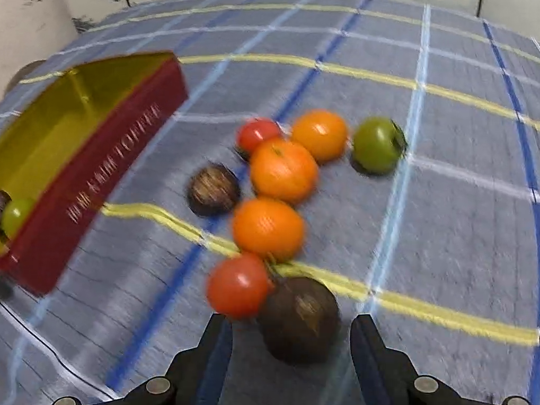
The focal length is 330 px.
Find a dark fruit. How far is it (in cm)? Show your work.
Pixel: (299, 318)
Edge pixels: (281, 360), (317, 281)
Size in the image = sqrt((317 - 281)^2 + (360 - 281)^2) = 87 px
Actual size ≈ 3.7 cm
Depth = focal length * actual size / size in the image = 330 * 3.7 / 87 = 14.0 cm
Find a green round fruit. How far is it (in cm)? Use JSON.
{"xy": [378, 138], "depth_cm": 18.5}
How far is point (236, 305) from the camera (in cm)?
14.3
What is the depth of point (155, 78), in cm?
23.0
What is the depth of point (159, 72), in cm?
23.2
